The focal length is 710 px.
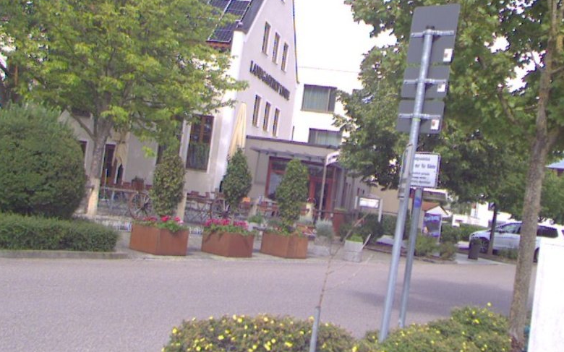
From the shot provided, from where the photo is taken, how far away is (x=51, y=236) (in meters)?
11.6

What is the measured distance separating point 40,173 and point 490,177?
15279 mm

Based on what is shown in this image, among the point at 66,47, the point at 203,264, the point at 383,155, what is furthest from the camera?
the point at 383,155

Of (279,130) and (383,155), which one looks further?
(279,130)

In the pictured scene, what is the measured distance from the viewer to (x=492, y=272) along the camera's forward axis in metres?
20.9

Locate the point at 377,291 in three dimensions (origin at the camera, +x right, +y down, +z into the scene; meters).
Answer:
(1.66, 1.93, 12.23)

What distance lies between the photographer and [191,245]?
1668cm

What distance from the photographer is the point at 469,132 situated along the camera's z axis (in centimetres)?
924

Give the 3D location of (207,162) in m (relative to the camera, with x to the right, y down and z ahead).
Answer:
(-3.35, -0.54, 32.34)

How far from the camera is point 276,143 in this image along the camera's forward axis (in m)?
34.5

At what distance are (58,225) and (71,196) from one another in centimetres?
60

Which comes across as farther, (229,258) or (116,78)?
(116,78)

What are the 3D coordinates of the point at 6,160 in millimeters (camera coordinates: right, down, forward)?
(-4312, -218, 11370)

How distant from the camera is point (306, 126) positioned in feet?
165

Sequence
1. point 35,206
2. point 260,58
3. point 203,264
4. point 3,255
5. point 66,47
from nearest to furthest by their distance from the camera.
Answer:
point 3,255 → point 35,206 → point 203,264 → point 66,47 → point 260,58

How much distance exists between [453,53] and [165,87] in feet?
46.6

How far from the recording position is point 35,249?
1139cm

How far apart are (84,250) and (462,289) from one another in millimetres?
7523

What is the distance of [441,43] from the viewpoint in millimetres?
5257

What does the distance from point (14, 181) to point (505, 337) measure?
7.84m

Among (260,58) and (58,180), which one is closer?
(58,180)

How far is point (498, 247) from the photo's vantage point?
3247 cm

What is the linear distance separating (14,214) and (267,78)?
26.2 metres
